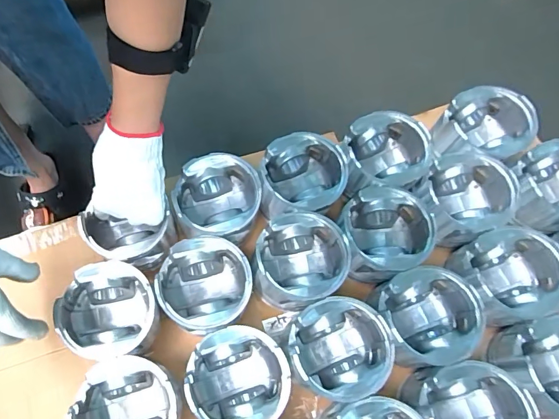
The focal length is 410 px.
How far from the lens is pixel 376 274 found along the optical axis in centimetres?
55.6

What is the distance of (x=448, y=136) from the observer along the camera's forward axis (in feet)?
2.060

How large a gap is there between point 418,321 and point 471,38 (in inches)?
63.67

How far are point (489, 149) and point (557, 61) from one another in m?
1.146

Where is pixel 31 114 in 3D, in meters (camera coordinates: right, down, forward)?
(-0.566, -0.218, 0.877)

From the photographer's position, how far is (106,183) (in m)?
0.448

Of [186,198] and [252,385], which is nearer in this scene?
[252,385]

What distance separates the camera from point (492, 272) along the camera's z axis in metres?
0.600

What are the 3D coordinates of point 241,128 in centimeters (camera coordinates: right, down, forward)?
(-24.2, -49.0, 251.8)

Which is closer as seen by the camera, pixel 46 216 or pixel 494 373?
pixel 494 373

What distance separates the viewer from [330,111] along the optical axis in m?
2.311

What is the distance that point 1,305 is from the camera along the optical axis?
0.349 meters

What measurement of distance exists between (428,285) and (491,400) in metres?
0.148

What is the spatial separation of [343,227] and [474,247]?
16.4cm

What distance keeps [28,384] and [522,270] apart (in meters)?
0.657

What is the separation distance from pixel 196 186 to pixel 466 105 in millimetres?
392

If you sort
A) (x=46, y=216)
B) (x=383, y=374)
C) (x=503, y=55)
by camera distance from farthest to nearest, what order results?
(x=503, y=55), (x=46, y=216), (x=383, y=374)

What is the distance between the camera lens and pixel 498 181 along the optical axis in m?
0.599

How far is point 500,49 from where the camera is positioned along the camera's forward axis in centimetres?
169.8

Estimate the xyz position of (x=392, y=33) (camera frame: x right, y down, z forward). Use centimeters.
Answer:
(53.0, -85.1, 214.5)

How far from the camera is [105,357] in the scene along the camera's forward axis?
423 millimetres

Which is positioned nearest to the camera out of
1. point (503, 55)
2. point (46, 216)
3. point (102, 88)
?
point (102, 88)

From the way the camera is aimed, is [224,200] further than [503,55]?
No
